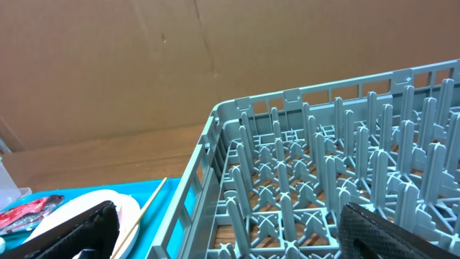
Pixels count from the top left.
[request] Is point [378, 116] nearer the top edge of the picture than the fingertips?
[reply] Yes.
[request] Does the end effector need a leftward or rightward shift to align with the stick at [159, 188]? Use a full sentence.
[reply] With the gripper as reference, the stick at [159, 188] sits to the left.
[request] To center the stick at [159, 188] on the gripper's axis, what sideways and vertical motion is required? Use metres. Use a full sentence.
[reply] To line the gripper up with the stick at [159, 188] in its own frame, it should move 0.117 m to the left and 0.182 m down.
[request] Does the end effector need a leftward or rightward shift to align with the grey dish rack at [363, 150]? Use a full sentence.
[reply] With the gripper as reference, the grey dish rack at [363, 150] sits to the right.
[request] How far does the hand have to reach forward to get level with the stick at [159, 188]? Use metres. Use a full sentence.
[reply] The remaining forward travel before the fingers are even with the stick at [159, 188] is 0.242 m.
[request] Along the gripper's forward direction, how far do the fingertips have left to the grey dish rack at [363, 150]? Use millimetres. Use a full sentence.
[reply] The forward distance from the fingertips along the approach axis to the grey dish rack at [363, 150] is 193 mm.
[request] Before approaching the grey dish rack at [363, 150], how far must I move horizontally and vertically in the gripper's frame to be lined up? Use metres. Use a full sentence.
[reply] The alignment correction needed for the grey dish rack at [363, 150] in gripper coordinates is 0.176 m to the right and 0.081 m down.
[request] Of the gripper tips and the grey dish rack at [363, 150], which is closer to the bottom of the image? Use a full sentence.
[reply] The gripper tips are nearer the bottom of the image than the grey dish rack at [363, 150].
